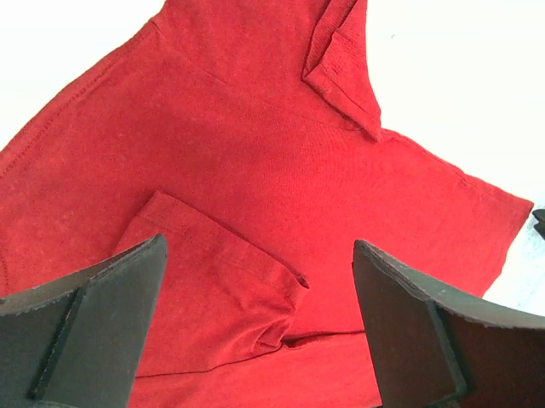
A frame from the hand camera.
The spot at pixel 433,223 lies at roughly 418 millimeters from the camera.
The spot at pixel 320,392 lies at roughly 426 millimeters from the camera.
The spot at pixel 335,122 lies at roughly 299 millimeters from the camera.
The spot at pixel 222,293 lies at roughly 298 millimeters from the camera.
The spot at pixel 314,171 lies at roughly 306 millimeters from the camera.
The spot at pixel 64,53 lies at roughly 195 millimeters from the camera.
